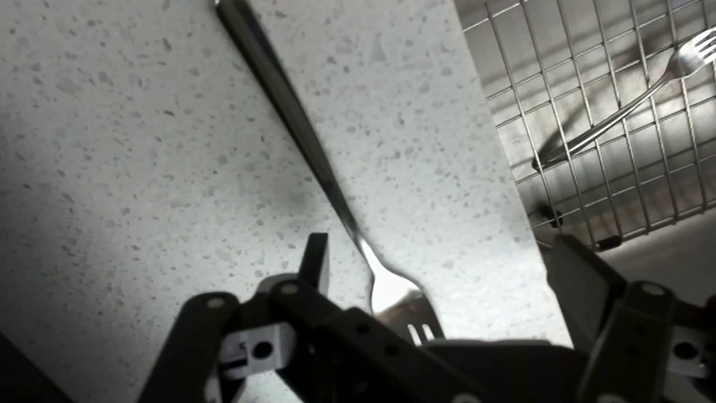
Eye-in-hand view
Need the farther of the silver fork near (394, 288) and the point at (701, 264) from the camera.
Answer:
point at (701, 264)
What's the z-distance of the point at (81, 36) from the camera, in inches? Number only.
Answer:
5.5
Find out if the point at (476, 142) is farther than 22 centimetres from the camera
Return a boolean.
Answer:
false
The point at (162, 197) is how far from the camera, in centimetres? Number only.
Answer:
16.1
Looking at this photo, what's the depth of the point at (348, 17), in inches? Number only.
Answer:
5.4
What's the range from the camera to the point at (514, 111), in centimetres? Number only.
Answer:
37.7
